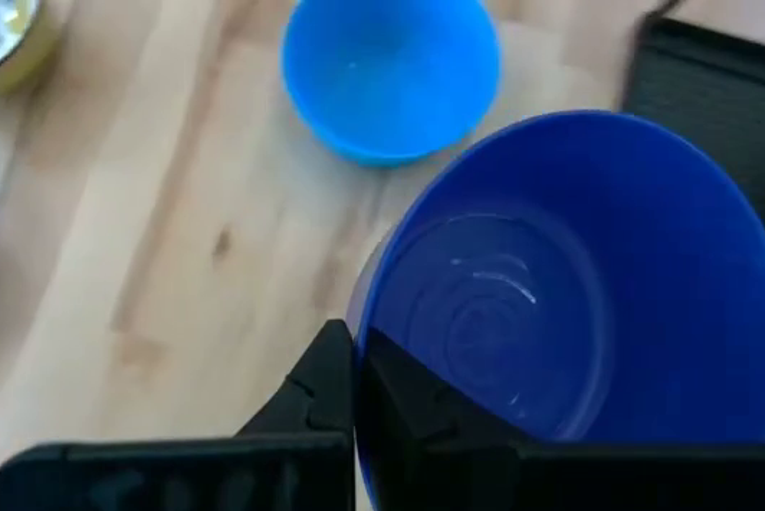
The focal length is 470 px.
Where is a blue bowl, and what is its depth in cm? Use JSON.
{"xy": [390, 59], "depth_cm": 30.0}
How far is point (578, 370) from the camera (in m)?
0.153
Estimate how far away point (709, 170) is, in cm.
11.4
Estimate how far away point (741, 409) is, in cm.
12.3
